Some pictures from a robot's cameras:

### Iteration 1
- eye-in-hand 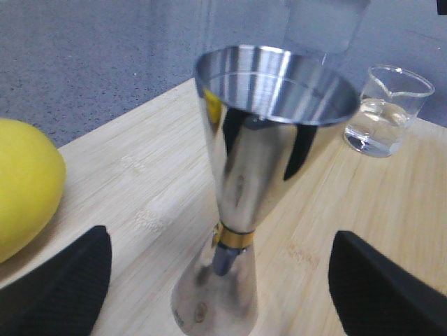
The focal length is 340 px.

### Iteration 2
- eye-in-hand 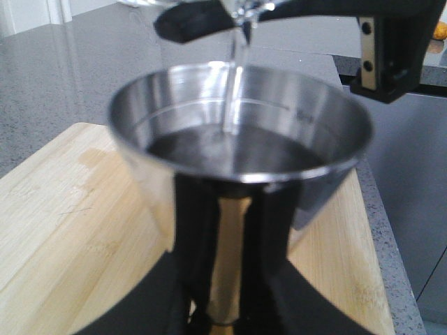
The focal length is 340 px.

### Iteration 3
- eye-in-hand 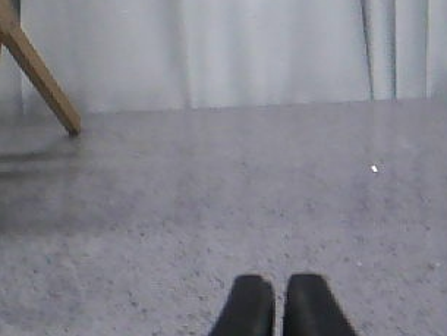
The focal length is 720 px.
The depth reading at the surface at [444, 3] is seven hundred eight millimetres.
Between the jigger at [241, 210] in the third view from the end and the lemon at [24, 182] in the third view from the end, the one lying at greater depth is the lemon.
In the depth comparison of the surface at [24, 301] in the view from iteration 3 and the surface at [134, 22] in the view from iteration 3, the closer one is the surface at [24, 301] in the view from iteration 3.
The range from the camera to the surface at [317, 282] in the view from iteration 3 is one hundred ten millimetres.
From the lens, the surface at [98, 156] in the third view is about six hundred sixty-one millimetres away.
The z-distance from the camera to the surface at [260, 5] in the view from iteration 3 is seven hundred forty-eight millimetres.
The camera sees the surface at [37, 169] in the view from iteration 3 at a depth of six hundred forty-three millimetres.
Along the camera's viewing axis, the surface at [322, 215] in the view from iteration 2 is two hundred fifty-three millimetres out.
